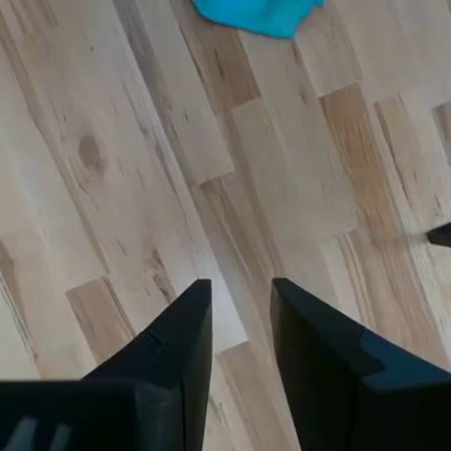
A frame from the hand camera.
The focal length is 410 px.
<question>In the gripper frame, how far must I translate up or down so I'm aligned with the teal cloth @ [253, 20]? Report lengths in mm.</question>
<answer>98 up</answer>
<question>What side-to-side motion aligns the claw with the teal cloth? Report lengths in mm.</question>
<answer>27 right</answer>
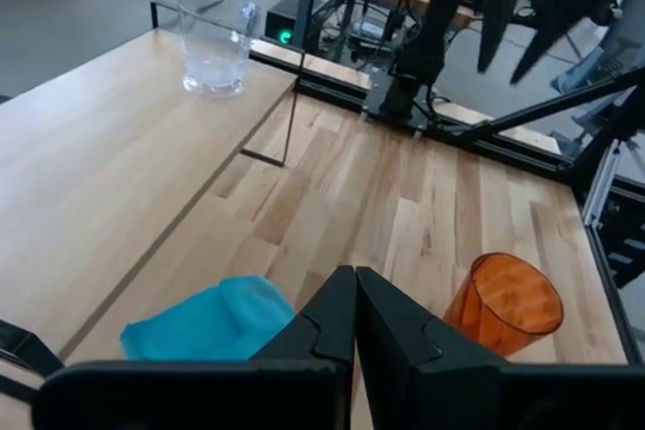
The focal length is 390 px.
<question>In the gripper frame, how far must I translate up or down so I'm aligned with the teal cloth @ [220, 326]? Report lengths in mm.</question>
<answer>166 down</answer>
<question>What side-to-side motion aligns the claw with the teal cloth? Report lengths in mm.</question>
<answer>110 left</answer>
